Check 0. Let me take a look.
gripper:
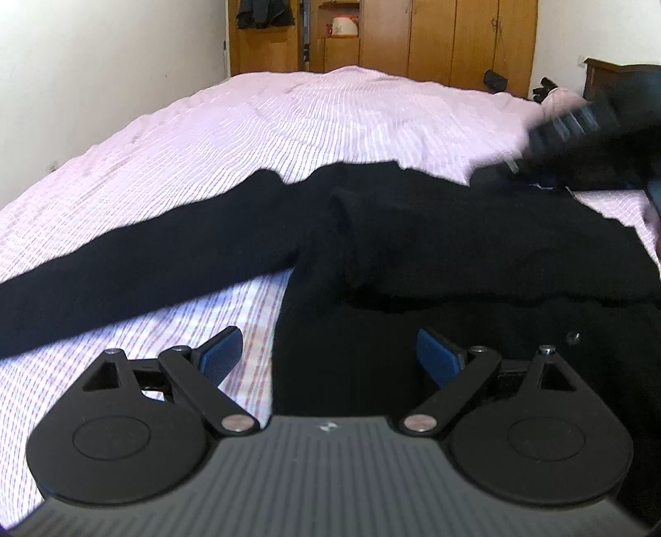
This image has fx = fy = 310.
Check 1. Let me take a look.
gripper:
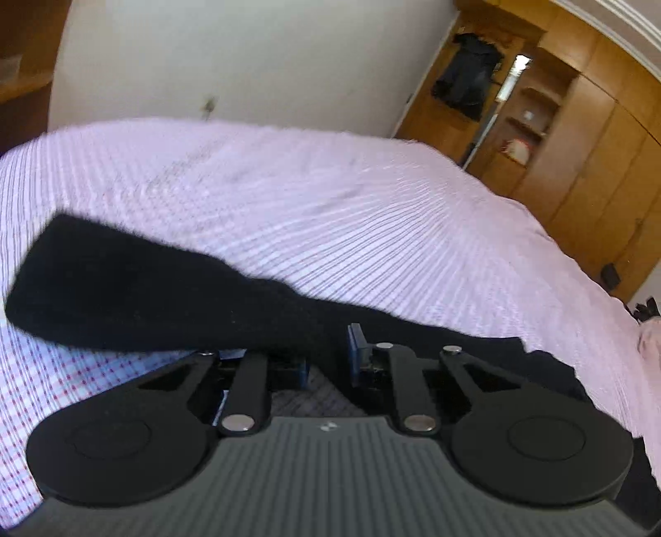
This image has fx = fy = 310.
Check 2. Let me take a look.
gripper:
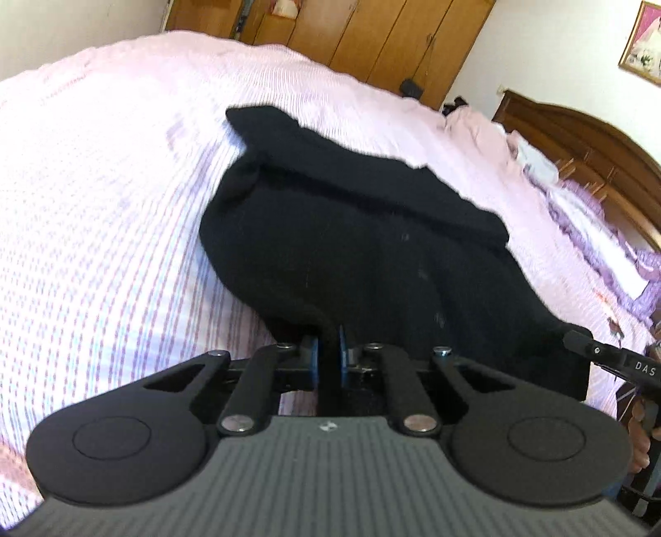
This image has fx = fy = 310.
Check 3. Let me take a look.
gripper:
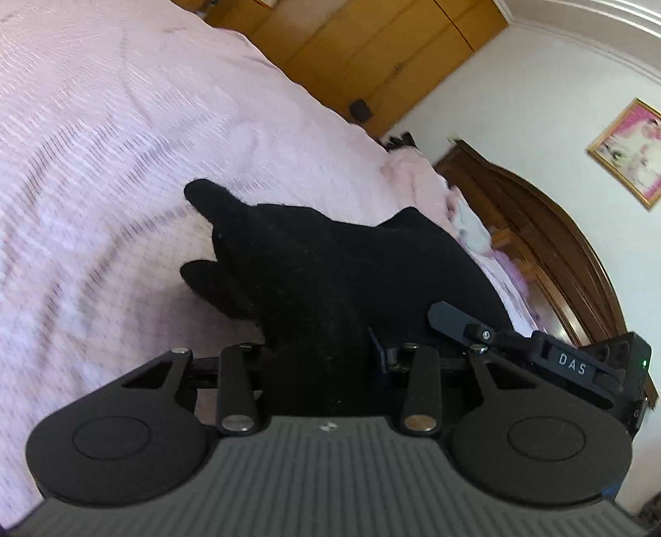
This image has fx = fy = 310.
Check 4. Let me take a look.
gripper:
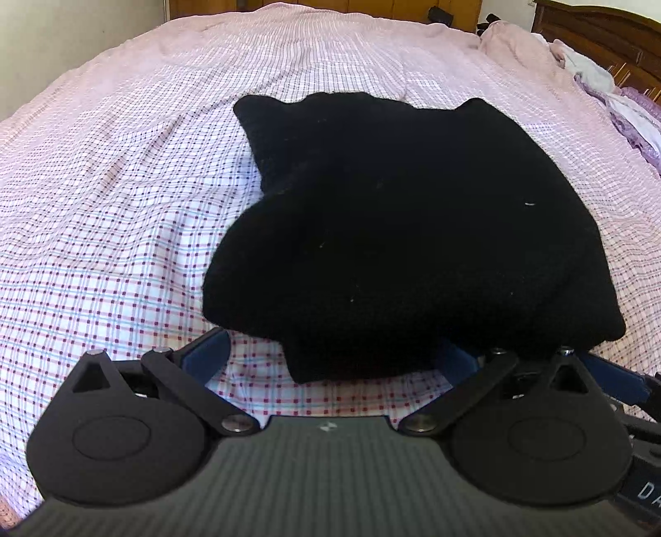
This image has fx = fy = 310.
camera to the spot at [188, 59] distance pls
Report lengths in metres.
Roughly 0.39 meters.

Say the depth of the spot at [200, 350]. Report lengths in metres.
0.10 meters.

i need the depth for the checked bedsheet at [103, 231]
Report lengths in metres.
0.15 meters or so.

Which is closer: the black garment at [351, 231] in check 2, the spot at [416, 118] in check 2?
That's the black garment at [351, 231] in check 2.

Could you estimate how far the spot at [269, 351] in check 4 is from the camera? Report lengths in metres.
Approximately 0.13 meters.

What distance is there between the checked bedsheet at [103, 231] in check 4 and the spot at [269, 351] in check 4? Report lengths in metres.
Best guess: 0.13 meters.

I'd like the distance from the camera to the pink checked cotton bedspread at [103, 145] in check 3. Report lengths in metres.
Somewhere near 0.22 meters.

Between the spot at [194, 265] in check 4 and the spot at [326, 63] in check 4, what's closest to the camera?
The spot at [194, 265] in check 4 is nearer.

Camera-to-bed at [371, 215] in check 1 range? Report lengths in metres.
The bed at [371, 215] in check 1 sits about 0.39 meters away.

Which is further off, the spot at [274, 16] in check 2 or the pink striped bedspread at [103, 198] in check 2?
The spot at [274, 16] in check 2 is farther.

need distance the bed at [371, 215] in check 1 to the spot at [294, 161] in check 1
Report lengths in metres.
Roughly 0.14 meters.

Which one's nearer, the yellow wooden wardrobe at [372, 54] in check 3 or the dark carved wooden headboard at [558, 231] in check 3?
I'd say the dark carved wooden headboard.

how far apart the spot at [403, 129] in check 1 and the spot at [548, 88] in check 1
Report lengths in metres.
Best guess: 1.62 meters.

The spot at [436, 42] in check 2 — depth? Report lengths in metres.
About 2.20 meters from the camera.

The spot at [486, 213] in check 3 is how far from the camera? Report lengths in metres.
1.58 meters from the camera.

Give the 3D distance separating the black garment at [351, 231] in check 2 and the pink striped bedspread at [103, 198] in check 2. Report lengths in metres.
Somewhere around 0.22 meters.

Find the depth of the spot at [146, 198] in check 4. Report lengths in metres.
It's about 0.18 meters away.

